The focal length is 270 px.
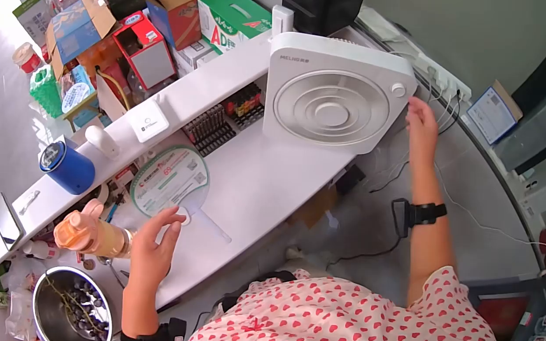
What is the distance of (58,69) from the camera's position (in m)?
0.88

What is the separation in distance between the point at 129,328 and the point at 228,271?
1.00m

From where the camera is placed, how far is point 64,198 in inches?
18.12

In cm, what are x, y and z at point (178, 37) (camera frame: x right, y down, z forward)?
(-34.1, -50.5, 88.2)

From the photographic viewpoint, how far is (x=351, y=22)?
0.69 m

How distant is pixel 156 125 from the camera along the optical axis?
0.51 meters

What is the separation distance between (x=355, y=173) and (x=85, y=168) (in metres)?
1.12

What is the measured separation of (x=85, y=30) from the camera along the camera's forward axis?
893 mm

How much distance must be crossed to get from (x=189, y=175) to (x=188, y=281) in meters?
0.28

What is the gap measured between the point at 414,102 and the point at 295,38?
26.4 centimetres

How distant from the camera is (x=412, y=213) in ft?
1.44

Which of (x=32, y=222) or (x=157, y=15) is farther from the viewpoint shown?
(x=157, y=15)

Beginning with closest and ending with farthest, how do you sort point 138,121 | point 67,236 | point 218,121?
point 67,236 → point 138,121 → point 218,121

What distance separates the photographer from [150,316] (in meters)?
0.34

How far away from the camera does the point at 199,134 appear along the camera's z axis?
0.69m

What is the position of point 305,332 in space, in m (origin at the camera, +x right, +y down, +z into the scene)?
(0.044, 0.180, 0.261)

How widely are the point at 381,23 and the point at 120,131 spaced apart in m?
0.80

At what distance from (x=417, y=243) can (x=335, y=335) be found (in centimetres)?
26.6

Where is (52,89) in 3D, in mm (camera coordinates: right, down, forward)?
(-1397, -525, 1242)

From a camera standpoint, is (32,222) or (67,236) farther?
(32,222)

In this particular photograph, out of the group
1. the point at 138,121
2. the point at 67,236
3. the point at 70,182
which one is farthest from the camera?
the point at 138,121

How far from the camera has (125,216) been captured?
0.61 meters

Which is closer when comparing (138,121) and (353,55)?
(353,55)
